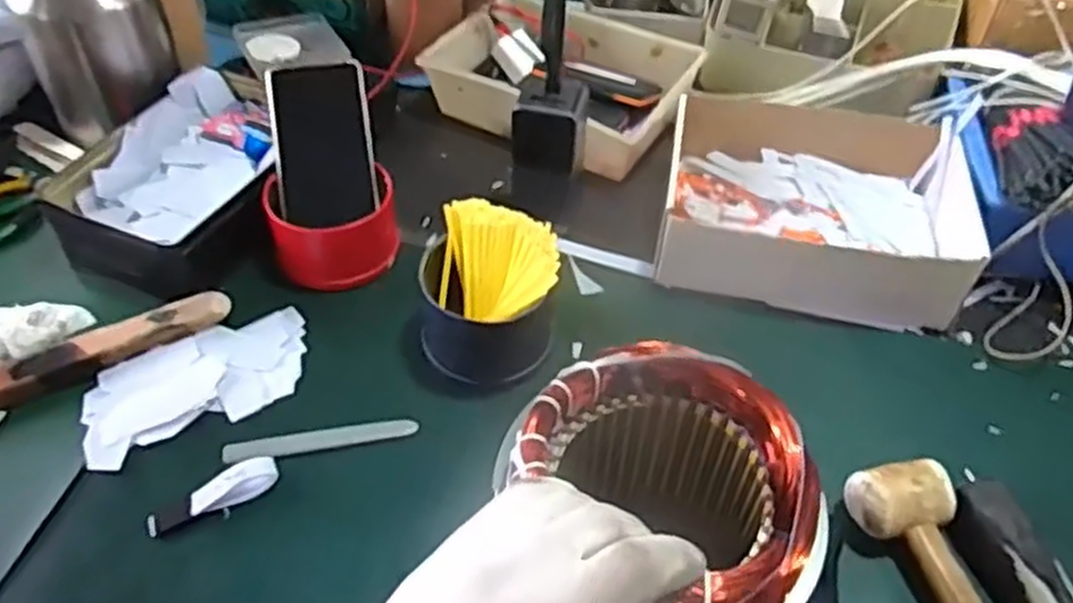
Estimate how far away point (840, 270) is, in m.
0.679
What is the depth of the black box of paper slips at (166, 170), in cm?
70.5
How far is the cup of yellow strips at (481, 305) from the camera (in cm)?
62.1
